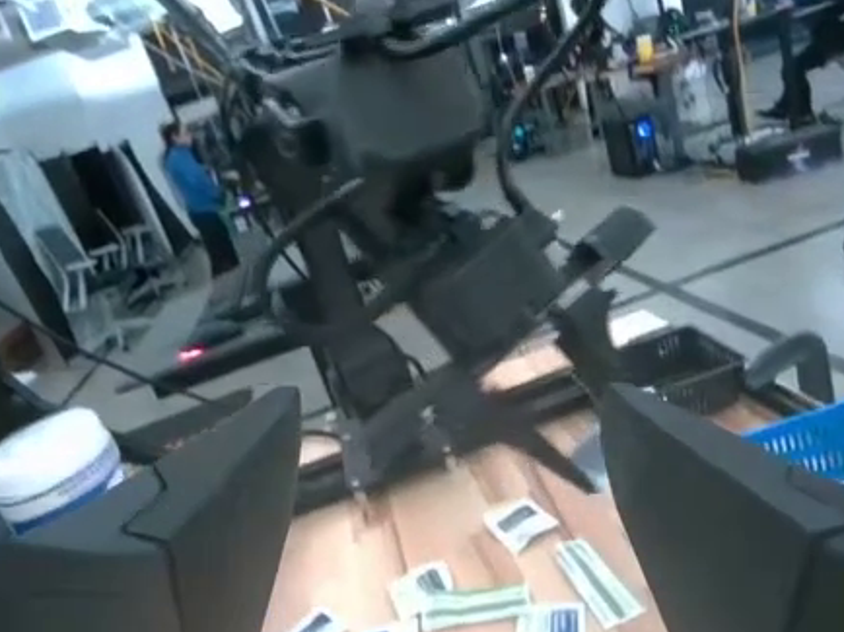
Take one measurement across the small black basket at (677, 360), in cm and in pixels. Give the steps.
Actual size: about 12.3 cm
Edge pixels: (637, 342), (740, 394)
Apparent size = sqrt((740 - 637)^2 + (394 - 342)^2) = 115 px
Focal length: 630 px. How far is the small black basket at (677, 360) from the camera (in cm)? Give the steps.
Depth = focal length * actual size / apparent size = 630 * 12.3 / 115 = 67.4 cm
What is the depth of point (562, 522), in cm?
56.1
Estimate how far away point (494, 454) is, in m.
0.69
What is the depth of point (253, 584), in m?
0.08
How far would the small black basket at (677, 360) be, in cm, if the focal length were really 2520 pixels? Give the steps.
Depth = focal length * actual size / apparent size = 2520 * 12.3 / 115 = 269.5 cm
